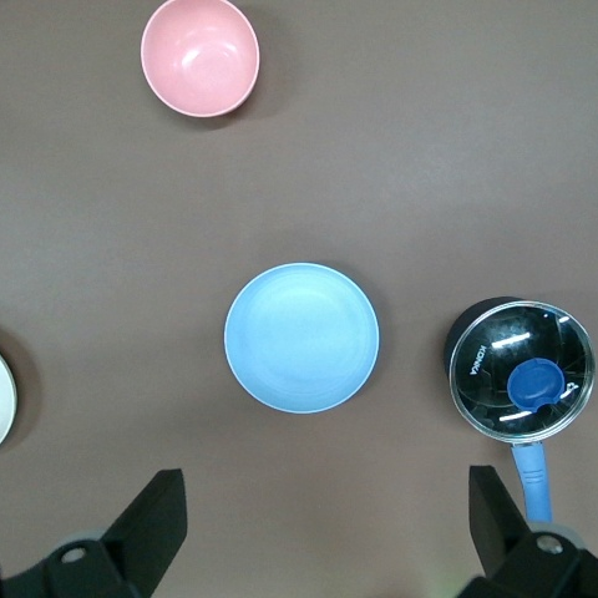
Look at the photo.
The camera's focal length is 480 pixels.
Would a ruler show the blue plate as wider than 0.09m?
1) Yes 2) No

1

